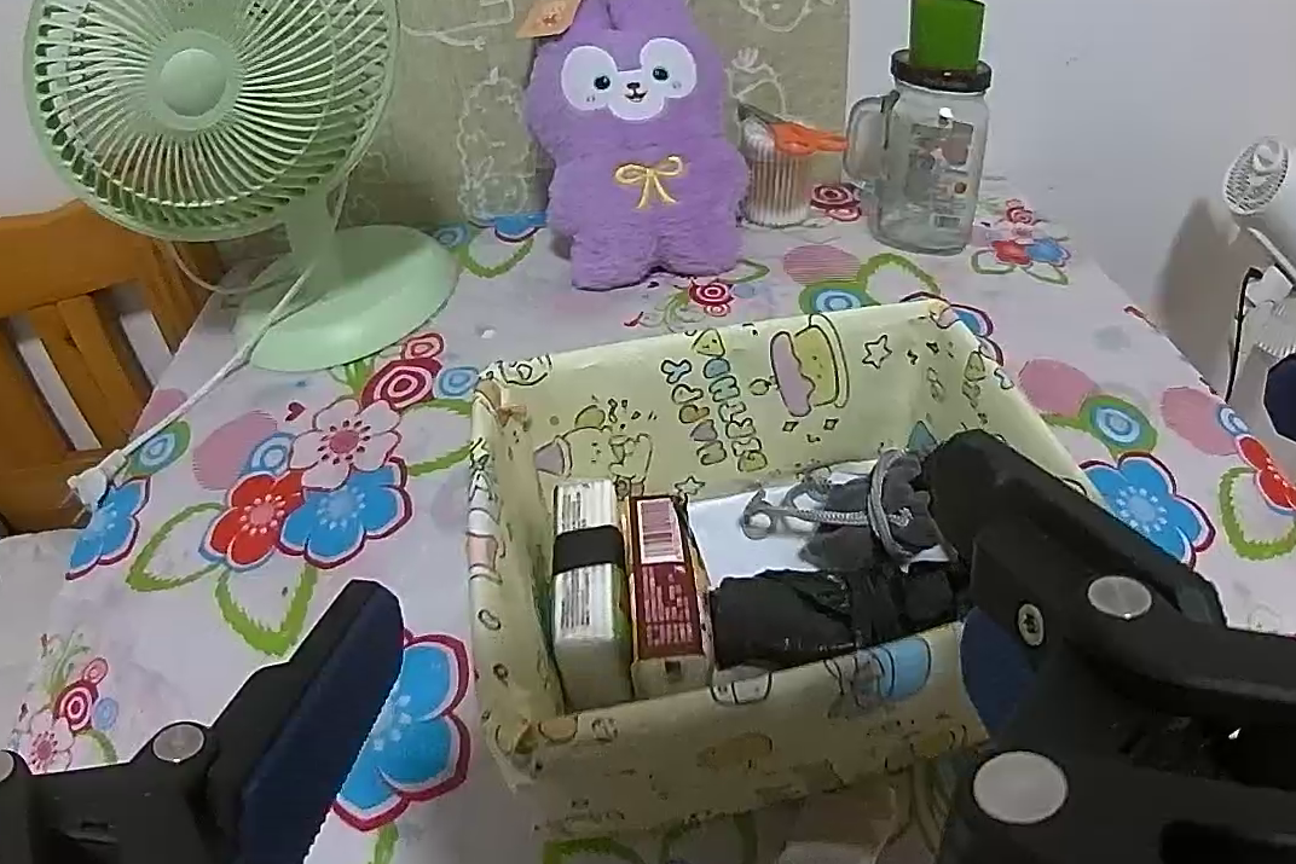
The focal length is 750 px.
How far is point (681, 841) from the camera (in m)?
0.224
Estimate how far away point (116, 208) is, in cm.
32.4
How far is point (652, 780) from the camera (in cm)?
18.0
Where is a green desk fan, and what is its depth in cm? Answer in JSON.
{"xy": [208, 50], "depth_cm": 27.6}
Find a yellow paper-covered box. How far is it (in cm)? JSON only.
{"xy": [732, 409], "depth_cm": 30.5}
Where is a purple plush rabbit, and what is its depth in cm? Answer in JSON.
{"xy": [624, 93], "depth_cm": 46.2}
